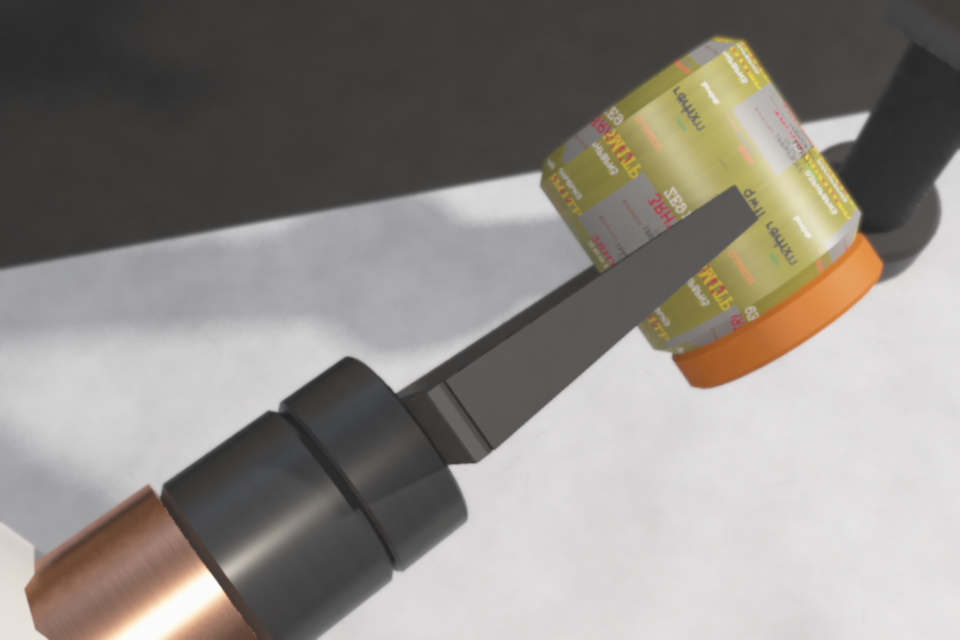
> Please tell me the depth of the jar near (688, 164) as seen from the camera. I need it in cm.
34.0cm
> How far into the scene is the spot at (666, 544), counting from the camera? I need it in cm.
57.2cm
> Give me the depth of the spot at (794, 141). I need it in cm.
35.3cm
> is the camera less than 80cm away from the spot at (619, 81)
Answer yes or no.
no
